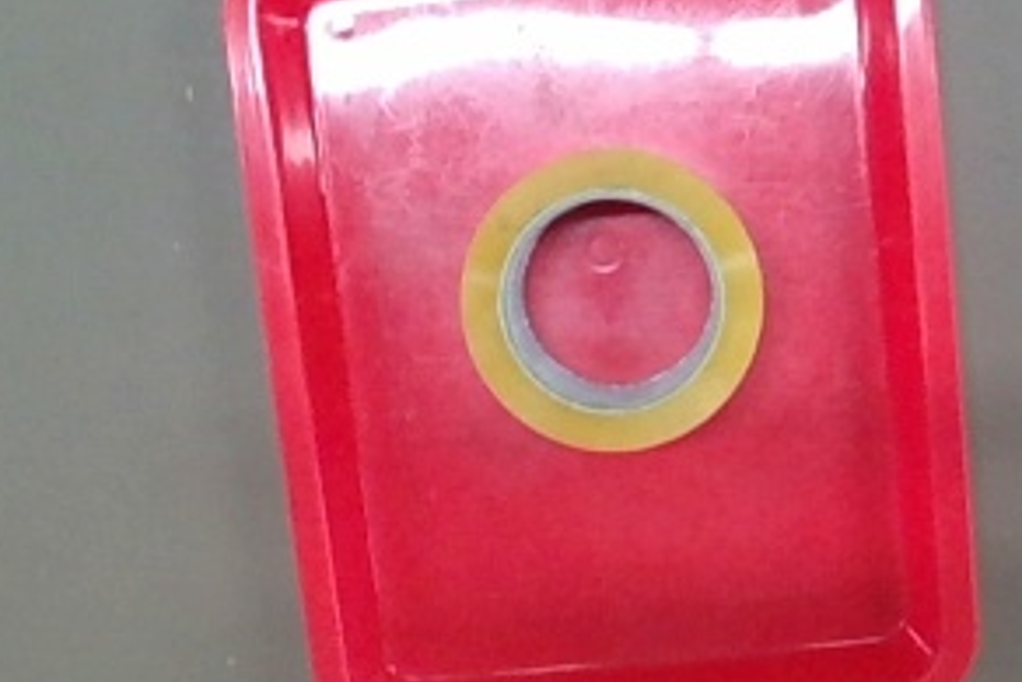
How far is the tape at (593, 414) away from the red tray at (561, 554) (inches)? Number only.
3.4
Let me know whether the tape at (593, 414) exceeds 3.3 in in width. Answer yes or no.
yes
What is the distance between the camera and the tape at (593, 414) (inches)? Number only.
19.9
